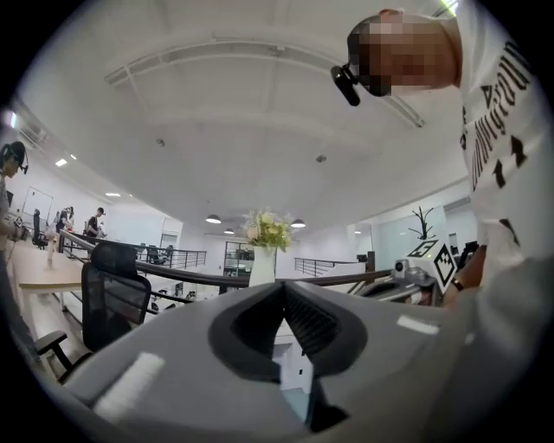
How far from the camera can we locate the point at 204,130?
7.279 ft

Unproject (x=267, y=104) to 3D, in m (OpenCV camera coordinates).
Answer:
(-0.197, -2.018, 1.830)

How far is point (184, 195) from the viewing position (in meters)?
3.981

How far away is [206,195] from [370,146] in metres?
5.195

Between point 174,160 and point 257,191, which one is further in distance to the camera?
point 257,191

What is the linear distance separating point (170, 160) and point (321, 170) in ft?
13.372

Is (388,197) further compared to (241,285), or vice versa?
(388,197)

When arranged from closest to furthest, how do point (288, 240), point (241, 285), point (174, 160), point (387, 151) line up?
point (288, 240) < point (241, 285) < point (387, 151) < point (174, 160)

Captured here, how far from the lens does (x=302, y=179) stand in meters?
3.609

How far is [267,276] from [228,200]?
478.7 centimetres

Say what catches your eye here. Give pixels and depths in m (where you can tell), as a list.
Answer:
- black chair (112,293)
- vase (262,263): 0.417 m

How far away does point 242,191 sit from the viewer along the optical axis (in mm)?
4241

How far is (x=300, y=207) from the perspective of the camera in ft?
16.517

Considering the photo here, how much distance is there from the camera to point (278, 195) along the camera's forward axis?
435.9cm

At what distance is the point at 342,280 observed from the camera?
102.8 cm

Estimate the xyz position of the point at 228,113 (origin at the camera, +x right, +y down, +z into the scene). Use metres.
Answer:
(-0.943, -1.999, 1.966)

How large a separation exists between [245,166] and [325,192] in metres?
2.582

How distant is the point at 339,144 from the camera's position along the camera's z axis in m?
2.501
